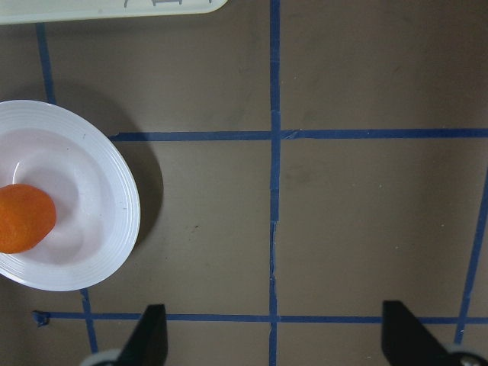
With 10 centimetres more along my pointing direction, would I still be short of the orange?
Yes.

Forward gap along the tool axis between gripper tips and the plate at pixel (x=53, y=152)? Write numbers in words.
Twenty-four centimetres.

In the wrist view, how should the gripper be shifted to sit in line with the orange? Write numbers in words.
Twenty-five centimetres to the left / one centimetre up.

